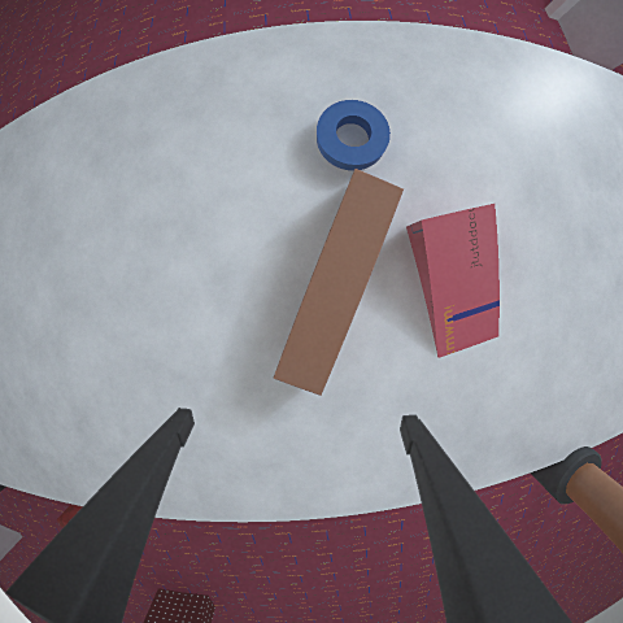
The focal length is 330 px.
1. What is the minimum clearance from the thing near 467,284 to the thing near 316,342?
2.3 centimetres.
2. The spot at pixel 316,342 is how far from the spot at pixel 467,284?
14.7 centimetres.
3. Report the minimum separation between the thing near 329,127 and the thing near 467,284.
6.5 centimetres.
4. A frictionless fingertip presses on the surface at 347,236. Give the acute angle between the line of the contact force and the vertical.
0 deg.
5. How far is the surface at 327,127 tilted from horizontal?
0 deg.
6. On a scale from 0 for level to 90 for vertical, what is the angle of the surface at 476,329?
19 deg.
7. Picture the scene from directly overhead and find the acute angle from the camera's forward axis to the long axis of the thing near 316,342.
17 deg.
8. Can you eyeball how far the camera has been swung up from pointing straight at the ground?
8 deg.
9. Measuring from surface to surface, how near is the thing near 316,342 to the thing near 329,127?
1.4 centimetres.
